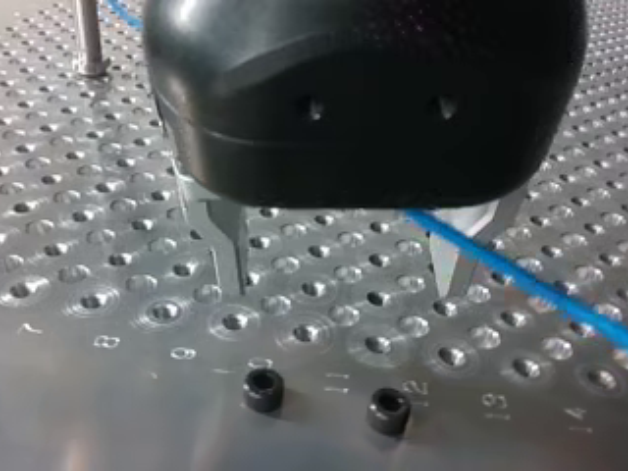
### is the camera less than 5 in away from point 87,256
no

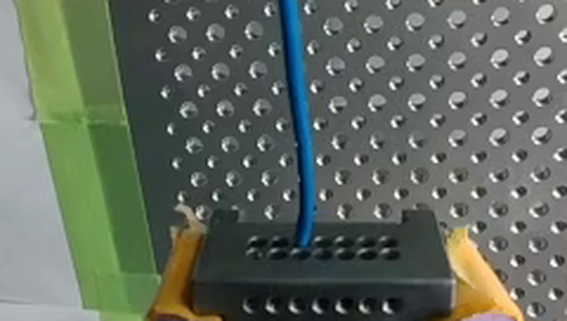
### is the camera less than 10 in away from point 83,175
no

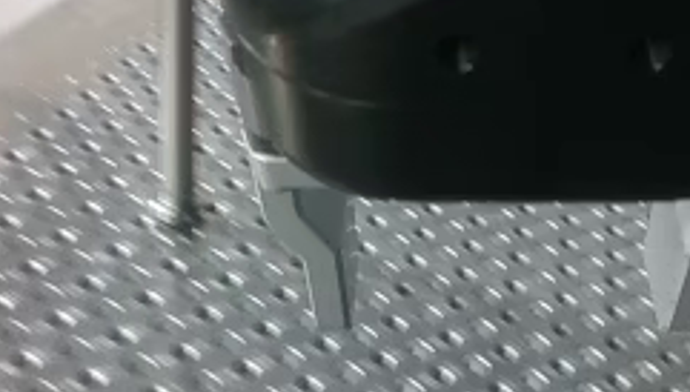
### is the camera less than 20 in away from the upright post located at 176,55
yes

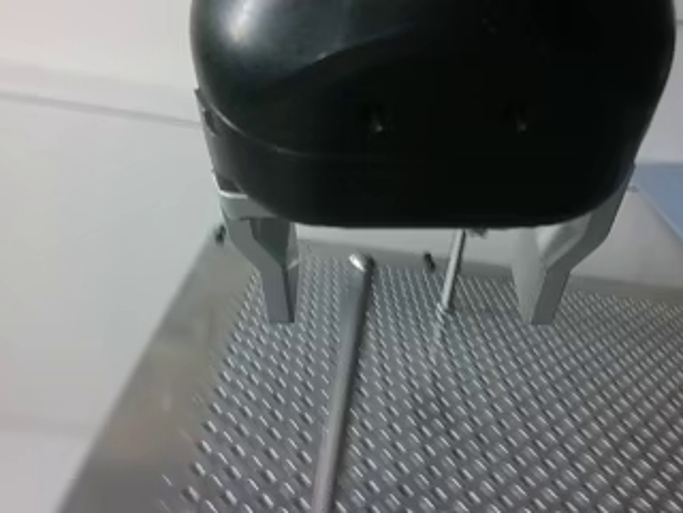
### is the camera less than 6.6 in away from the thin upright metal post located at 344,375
no

